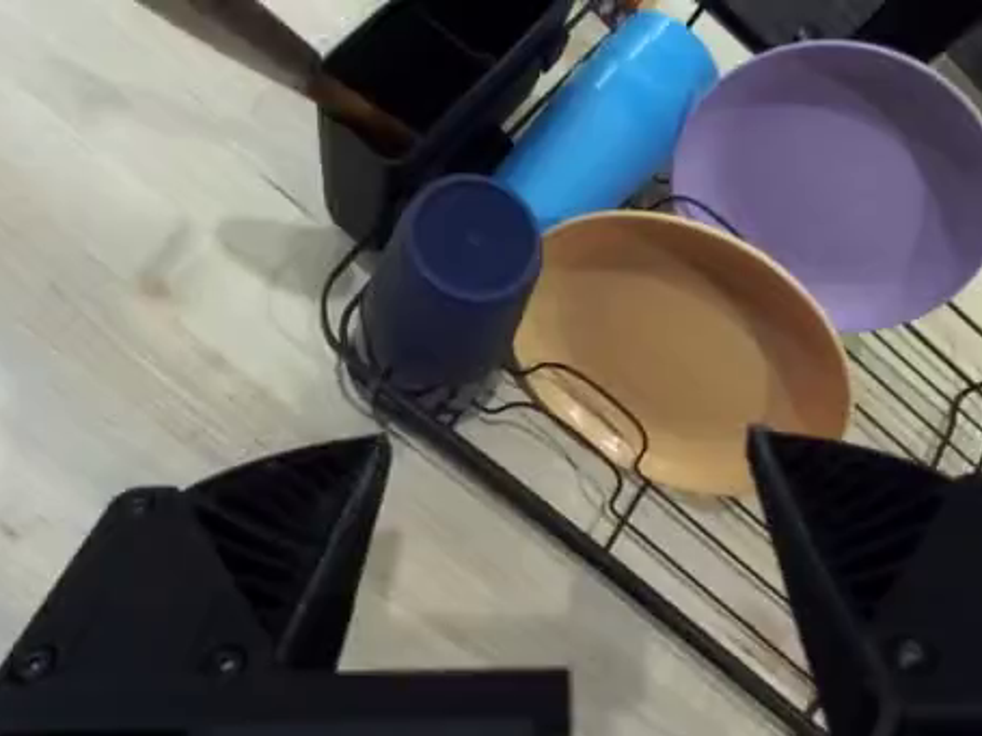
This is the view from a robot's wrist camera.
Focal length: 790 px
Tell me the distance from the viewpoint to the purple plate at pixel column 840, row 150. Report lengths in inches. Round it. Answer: 17 inches.
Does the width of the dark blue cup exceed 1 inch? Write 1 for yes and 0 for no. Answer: 1
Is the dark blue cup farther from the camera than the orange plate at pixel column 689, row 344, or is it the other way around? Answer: The orange plate is further away.
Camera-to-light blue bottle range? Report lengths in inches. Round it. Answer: 16 inches, roughly.
